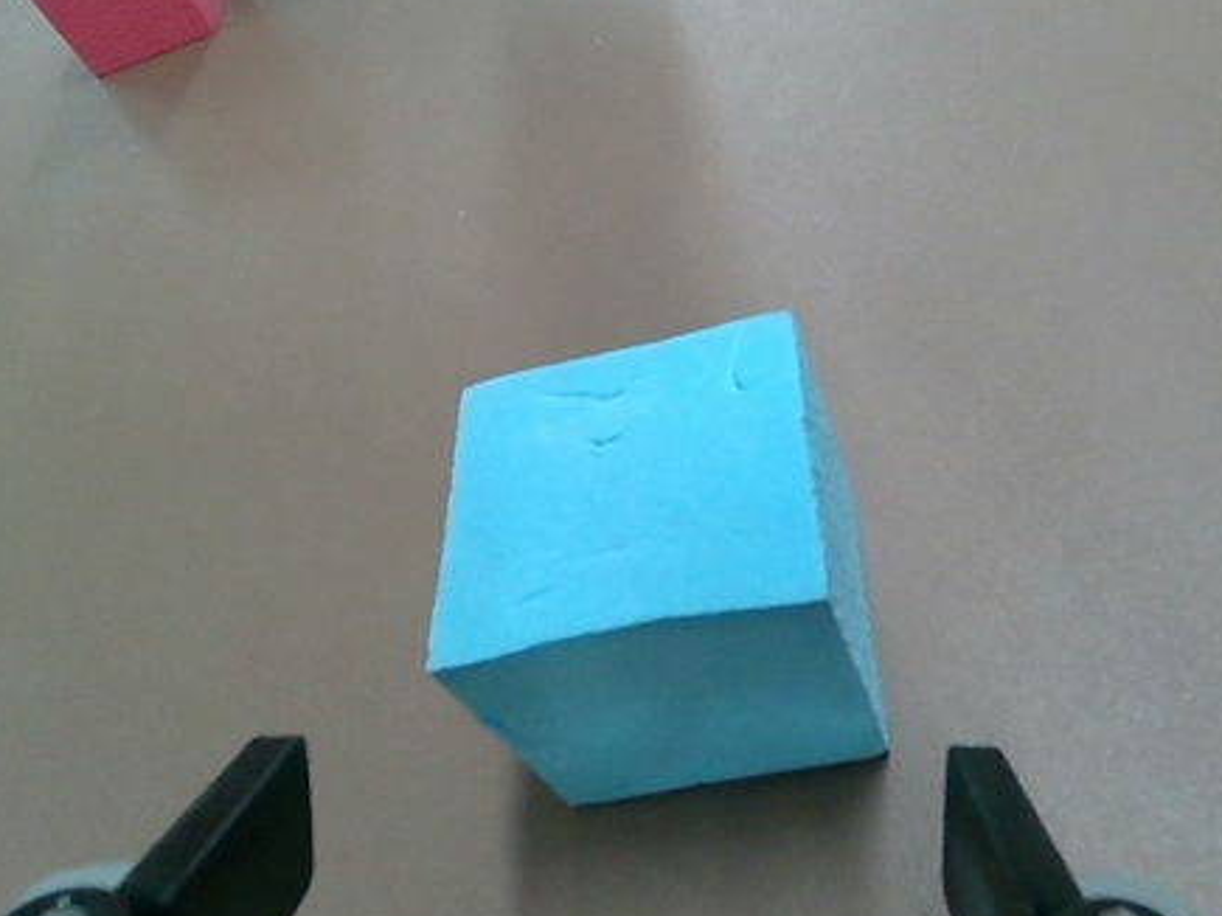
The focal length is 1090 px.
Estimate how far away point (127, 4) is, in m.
0.452
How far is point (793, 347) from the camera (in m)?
0.183
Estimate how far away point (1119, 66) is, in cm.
29.7
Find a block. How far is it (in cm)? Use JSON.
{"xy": [650, 622], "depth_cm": 15.7}
